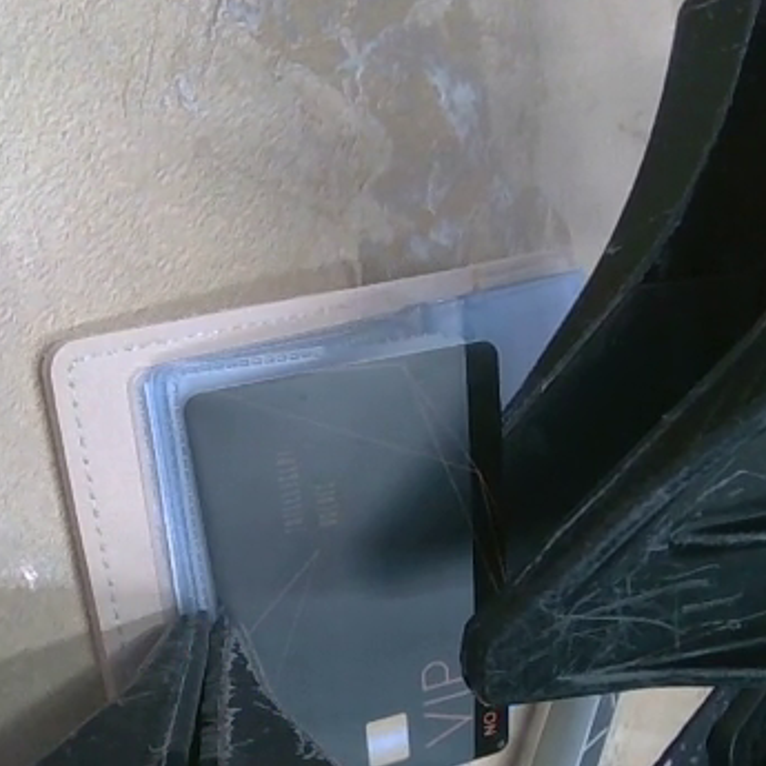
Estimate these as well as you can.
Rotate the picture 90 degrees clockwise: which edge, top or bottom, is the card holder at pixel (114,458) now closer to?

top

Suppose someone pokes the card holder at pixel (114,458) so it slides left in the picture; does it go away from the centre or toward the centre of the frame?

away from the centre

